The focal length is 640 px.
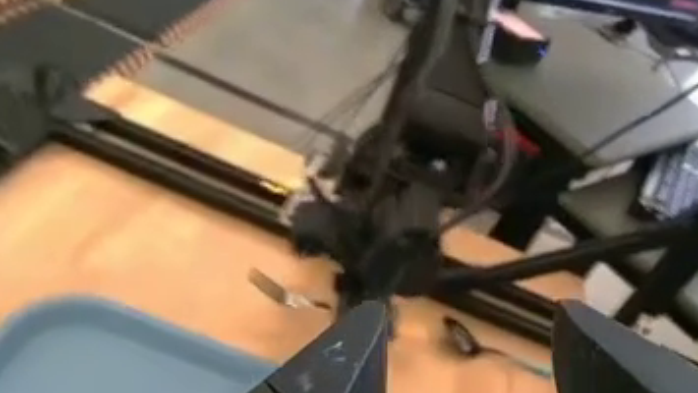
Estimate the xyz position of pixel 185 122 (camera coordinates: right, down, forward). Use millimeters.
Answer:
(-219, -99, 895)

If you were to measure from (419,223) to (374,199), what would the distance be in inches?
2.09

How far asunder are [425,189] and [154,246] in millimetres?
337

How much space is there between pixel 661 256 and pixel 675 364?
0.73 metres

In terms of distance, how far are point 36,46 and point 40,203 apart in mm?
2033

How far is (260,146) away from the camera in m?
0.91

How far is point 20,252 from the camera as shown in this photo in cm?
64.9

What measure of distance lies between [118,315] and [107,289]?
4.8cm

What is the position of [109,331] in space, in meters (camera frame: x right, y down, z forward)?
(-0.219, 0.125, 0.606)

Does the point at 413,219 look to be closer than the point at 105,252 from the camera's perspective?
Yes

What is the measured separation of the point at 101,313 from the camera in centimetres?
60.5

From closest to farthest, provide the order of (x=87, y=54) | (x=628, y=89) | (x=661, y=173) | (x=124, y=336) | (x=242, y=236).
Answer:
(x=124, y=336) < (x=242, y=236) < (x=661, y=173) < (x=628, y=89) < (x=87, y=54)

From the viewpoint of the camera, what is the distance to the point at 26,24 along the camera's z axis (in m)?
2.58

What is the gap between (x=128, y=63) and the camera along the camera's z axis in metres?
2.61

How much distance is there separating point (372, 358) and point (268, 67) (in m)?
2.98

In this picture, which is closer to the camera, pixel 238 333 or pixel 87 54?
pixel 238 333

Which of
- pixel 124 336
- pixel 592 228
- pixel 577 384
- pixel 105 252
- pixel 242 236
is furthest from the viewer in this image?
pixel 592 228

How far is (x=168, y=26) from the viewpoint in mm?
2944

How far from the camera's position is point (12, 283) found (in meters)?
0.62

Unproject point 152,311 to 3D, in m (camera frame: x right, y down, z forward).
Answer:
(-0.191, 0.114, 0.642)

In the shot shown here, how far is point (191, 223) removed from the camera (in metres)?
0.76

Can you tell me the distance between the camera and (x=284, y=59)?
307.9 centimetres

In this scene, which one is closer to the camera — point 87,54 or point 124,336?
point 124,336
